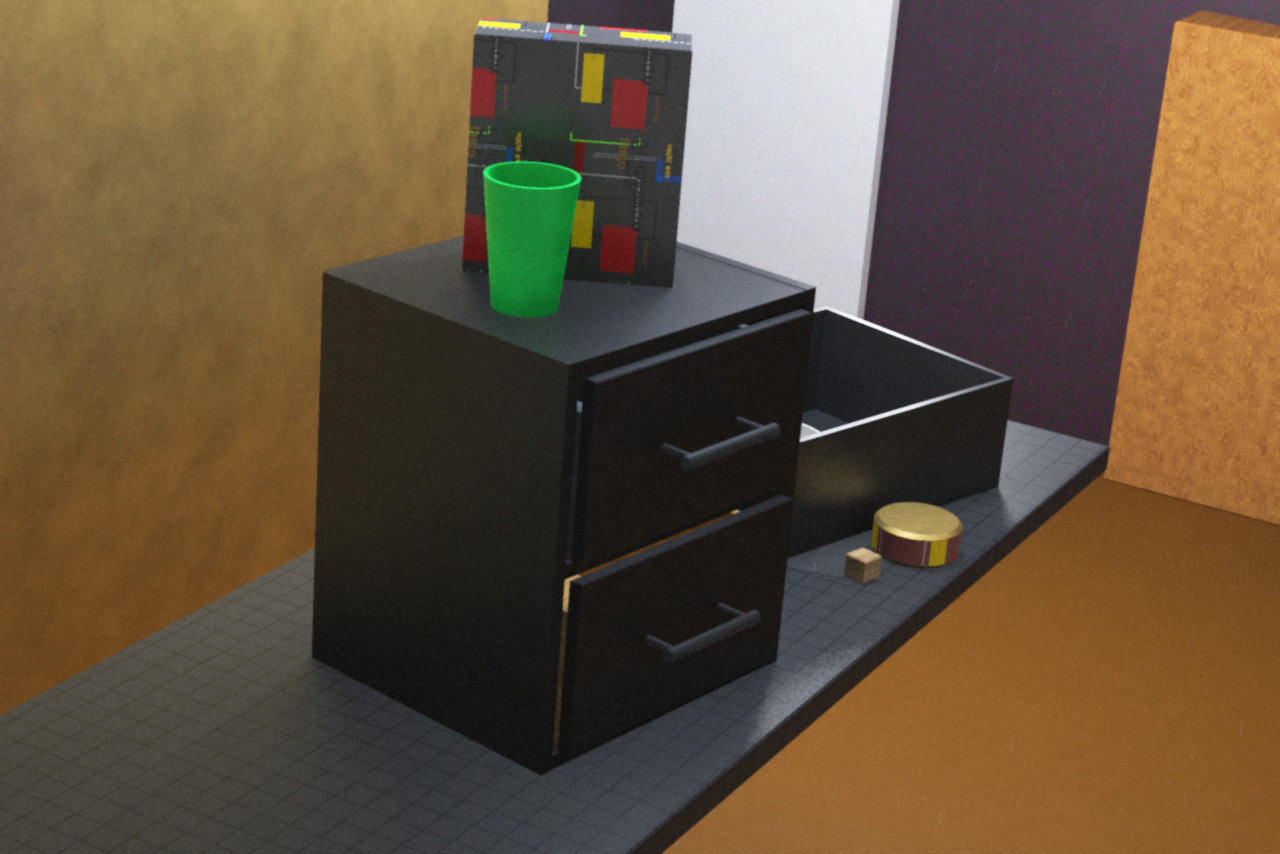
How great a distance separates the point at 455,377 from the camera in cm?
188.6

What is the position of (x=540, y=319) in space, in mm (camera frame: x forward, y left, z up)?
(1893, 76, 82)

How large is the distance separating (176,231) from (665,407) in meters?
0.71

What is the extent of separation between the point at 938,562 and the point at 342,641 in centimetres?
60.9

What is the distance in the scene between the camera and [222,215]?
2.45 m

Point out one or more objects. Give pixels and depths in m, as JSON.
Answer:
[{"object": "can", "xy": [916, 535], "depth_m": 2.336}, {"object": "box", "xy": [589, 130], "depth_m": 1.943}]

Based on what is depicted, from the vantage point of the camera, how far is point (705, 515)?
1974mm

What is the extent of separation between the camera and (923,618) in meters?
2.29

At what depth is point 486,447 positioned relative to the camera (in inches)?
74.07

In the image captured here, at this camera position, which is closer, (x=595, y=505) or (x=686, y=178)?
(x=595, y=505)

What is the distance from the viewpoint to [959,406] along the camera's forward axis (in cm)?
246.1

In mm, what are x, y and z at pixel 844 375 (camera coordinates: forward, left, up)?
(2675, -222, 56)

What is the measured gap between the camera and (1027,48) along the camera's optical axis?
475.4 centimetres

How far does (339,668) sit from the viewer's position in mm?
2063

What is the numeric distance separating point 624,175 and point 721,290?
12.4 centimetres

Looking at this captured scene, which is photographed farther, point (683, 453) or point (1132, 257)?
point (1132, 257)

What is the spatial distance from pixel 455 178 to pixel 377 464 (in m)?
0.90
